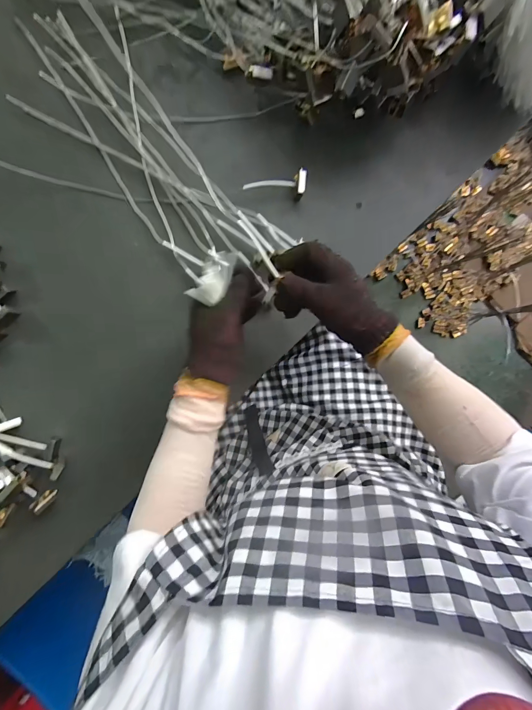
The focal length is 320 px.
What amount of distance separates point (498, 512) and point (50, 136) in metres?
0.789

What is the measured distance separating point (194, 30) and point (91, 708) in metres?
0.759

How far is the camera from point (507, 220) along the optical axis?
1233mm

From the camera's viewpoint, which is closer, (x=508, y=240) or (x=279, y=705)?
(x=279, y=705)

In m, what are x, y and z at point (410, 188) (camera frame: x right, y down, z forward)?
(0.238, -0.274, 0.530)

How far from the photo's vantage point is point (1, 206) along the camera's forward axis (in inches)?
20.06

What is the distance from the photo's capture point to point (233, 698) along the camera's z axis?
0.166 m

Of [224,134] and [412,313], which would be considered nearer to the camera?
[224,134]

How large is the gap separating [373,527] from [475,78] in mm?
652

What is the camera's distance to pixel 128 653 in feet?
0.654

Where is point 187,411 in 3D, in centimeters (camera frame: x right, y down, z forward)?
(-9.1, 6.6, 37.3)

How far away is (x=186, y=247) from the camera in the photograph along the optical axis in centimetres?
51.3

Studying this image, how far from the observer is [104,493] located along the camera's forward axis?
597mm

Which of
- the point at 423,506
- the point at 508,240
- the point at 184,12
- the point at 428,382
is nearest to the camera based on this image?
the point at 423,506

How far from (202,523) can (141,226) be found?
0.461 meters

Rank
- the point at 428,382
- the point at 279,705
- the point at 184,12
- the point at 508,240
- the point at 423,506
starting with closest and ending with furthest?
the point at 279,705
the point at 423,506
the point at 428,382
the point at 184,12
the point at 508,240

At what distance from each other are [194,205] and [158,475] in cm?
39.4

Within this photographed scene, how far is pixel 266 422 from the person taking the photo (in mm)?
538

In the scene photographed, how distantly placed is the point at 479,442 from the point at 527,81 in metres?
0.519

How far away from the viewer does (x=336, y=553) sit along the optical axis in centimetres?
21.3

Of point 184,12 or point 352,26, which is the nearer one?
point 352,26

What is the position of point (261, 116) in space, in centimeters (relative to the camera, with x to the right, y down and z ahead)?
(-0.8, -38.4, 51.7)

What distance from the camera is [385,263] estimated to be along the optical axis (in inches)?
49.20
